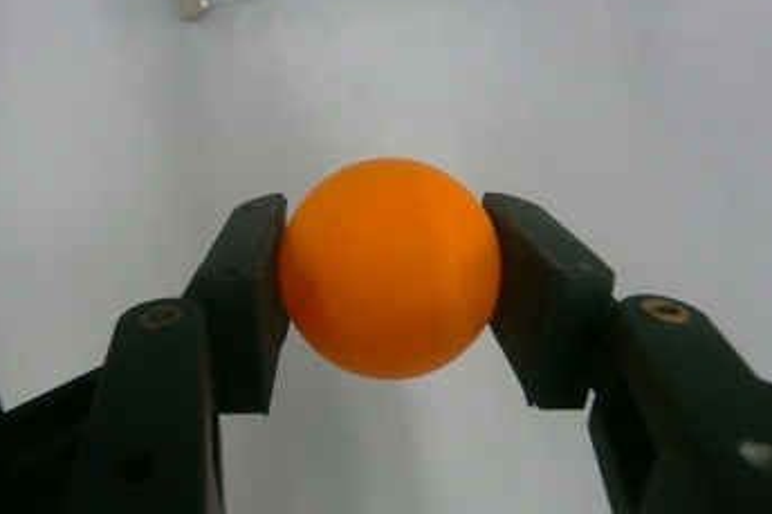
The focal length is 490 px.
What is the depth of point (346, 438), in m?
0.200
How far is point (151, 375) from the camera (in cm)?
6.1
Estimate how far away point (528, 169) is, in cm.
20.4
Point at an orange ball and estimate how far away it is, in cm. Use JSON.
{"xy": [391, 261], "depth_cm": 8.6}
